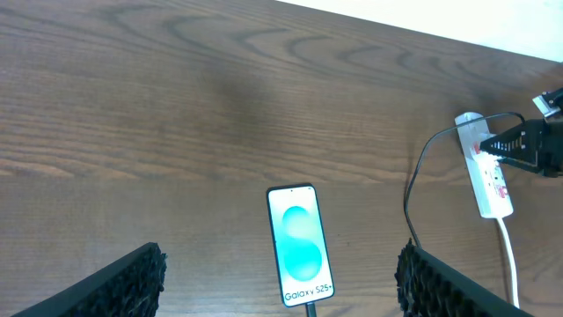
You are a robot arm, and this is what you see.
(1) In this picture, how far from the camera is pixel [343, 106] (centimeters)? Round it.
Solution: 51 centimeters
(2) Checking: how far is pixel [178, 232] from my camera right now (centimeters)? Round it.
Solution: 36 centimeters
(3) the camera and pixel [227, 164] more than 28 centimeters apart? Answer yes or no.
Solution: yes
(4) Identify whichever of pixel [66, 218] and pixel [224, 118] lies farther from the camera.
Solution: pixel [224, 118]
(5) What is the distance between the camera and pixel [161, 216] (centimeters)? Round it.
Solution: 36 centimeters
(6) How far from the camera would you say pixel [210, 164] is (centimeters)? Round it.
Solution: 40 centimeters
